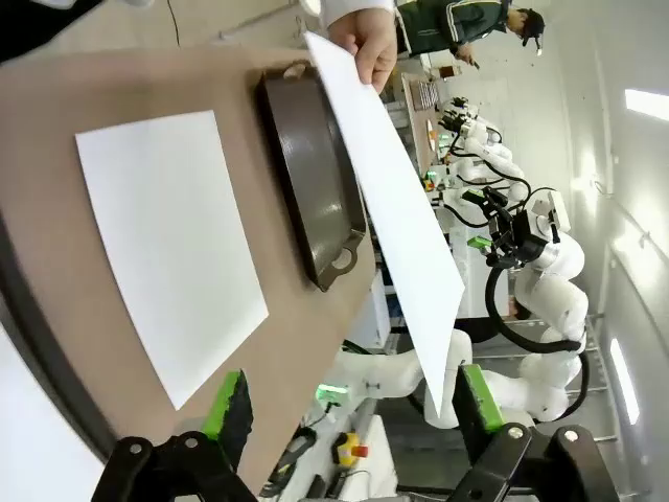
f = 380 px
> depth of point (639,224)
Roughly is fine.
102 in
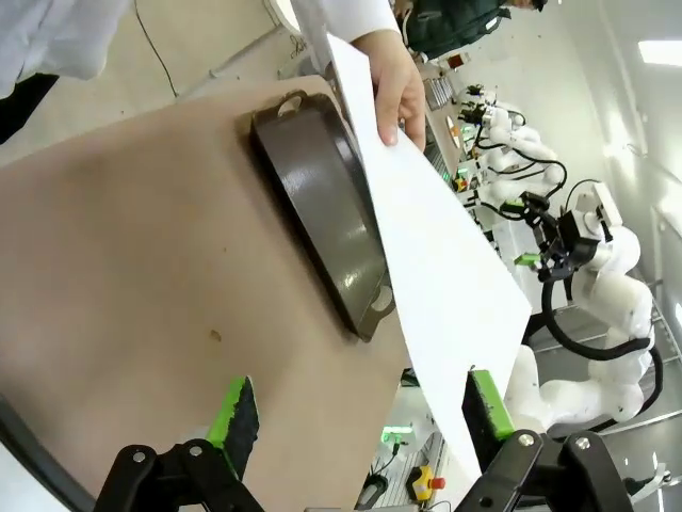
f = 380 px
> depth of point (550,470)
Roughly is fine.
3 in
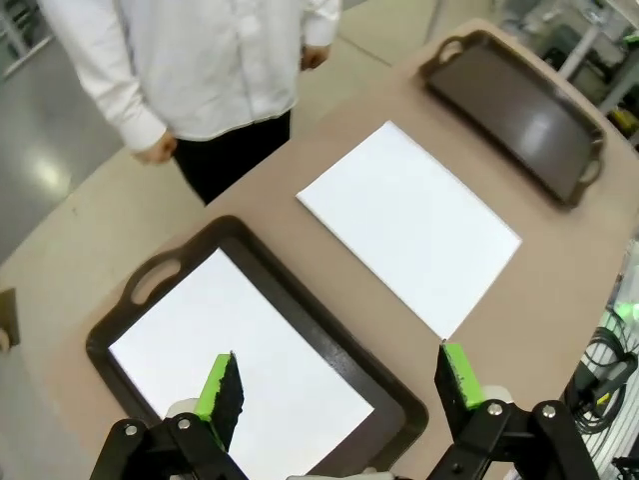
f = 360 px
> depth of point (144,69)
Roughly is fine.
17 in
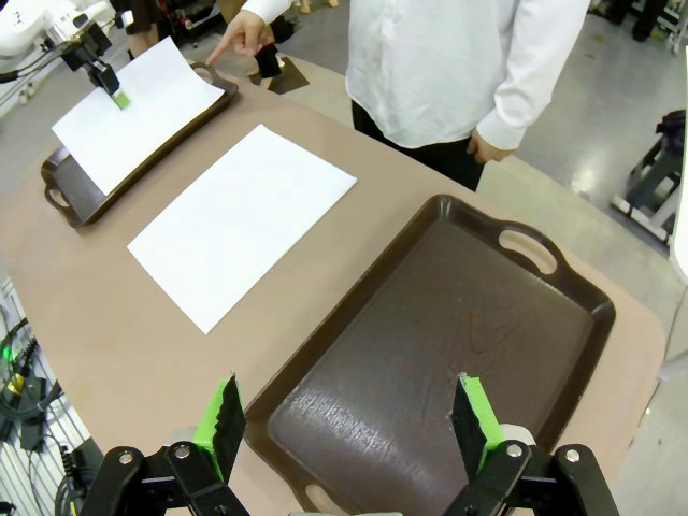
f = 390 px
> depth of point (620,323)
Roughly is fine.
15 in
